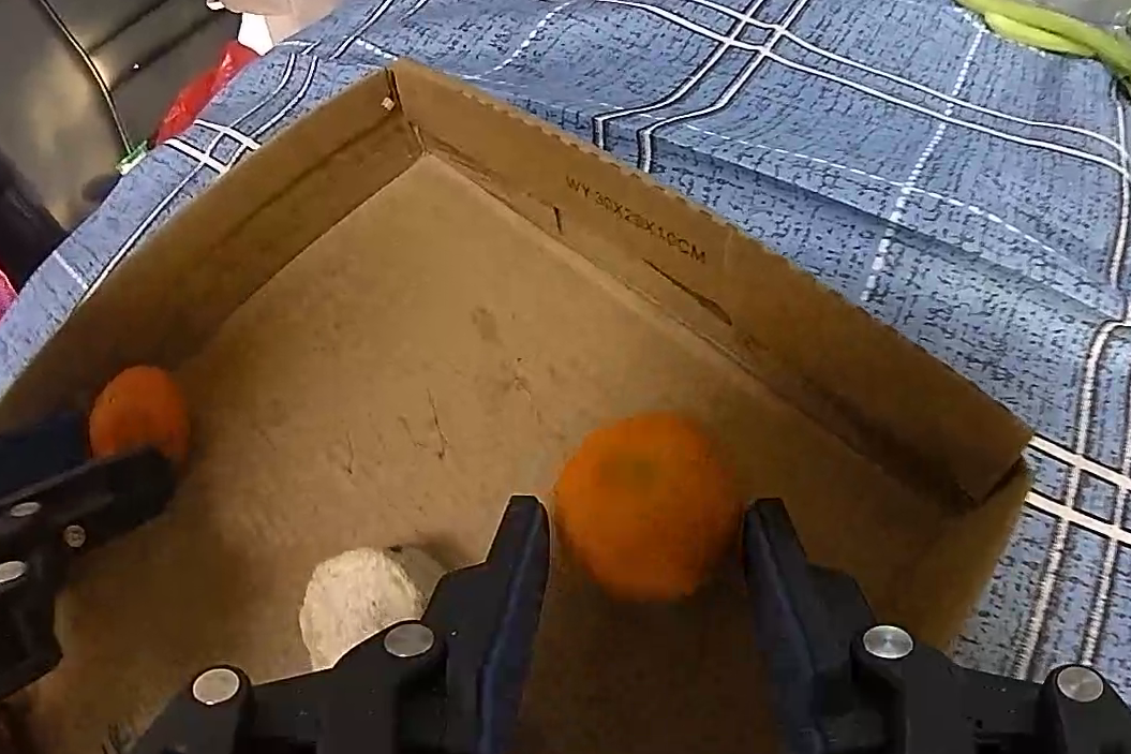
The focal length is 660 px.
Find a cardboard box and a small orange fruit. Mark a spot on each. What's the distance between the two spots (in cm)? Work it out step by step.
Cardboard box: pixel (403, 307), depth ≈ 17.5 cm
Small orange fruit: pixel (648, 505), depth ≈ 10.5 cm
Offset in the image plane ≈ 7.6 cm
Depth offset = 17.5 - 10.5 = 7.0 cm
Straight-line distance = √(offset in the image plane² + depth offset²) = √(7.6² + 7.0²) = 10.3 cm
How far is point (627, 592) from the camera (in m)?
0.11
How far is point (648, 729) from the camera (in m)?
0.11
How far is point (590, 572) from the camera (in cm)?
11.0
